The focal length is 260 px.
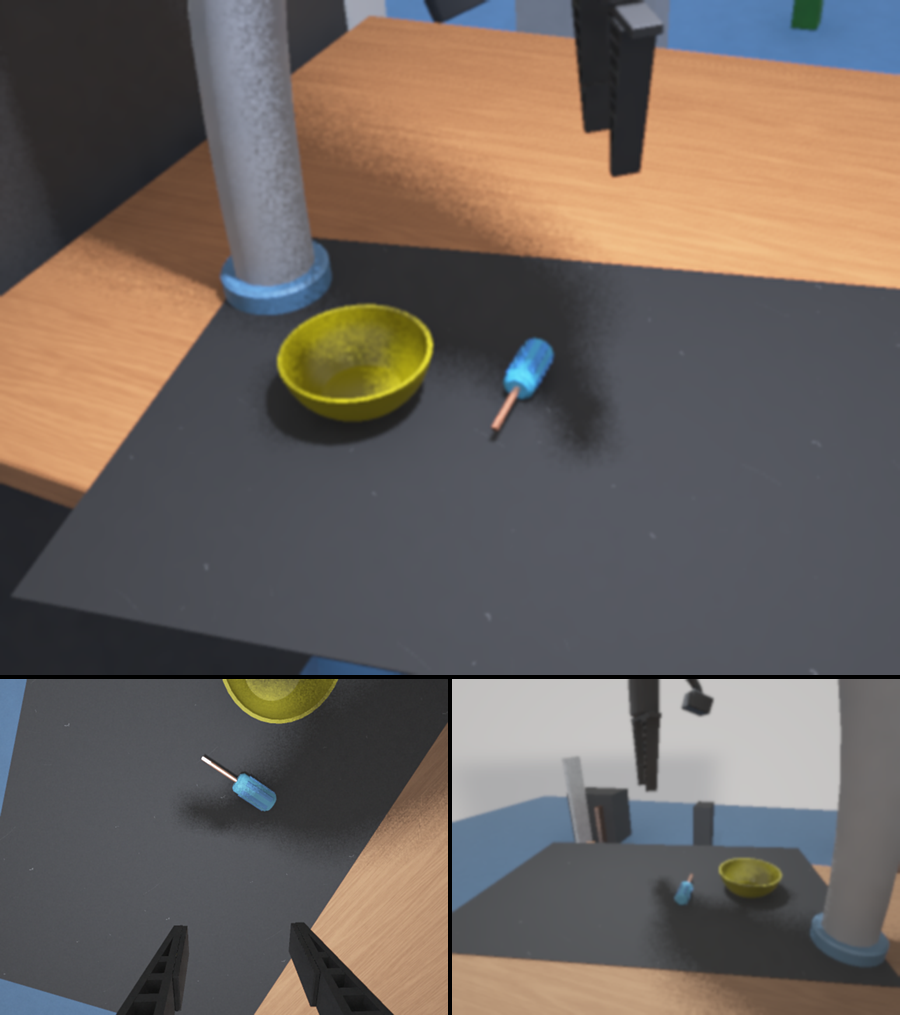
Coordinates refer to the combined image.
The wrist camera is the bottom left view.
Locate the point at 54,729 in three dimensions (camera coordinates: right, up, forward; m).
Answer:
(-0.178, 0.123, 0.270)

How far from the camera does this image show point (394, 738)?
0.282 m

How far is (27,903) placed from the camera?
1.098 ft

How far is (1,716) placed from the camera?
3.558 feet

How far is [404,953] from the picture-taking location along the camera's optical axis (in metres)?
0.380

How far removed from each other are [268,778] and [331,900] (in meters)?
0.186

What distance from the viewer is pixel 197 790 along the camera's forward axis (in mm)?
294

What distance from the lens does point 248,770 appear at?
288 millimetres

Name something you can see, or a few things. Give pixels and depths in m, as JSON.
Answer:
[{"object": "screwdriver", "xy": [248, 788], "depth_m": 0.272}]

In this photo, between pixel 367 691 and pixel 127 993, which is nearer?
pixel 367 691

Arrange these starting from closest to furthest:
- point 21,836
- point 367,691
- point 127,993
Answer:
point 367,691 → point 21,836 → point 127,993

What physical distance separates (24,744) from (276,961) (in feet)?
1.351

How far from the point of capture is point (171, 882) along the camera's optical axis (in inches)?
13.00

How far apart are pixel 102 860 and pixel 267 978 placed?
290 mm

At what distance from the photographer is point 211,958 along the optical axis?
0.370 meters

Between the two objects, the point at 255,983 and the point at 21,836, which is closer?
the point at 21,836

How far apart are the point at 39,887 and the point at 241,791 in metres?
0.282

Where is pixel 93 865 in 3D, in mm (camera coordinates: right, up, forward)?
(-162, -24, 320)
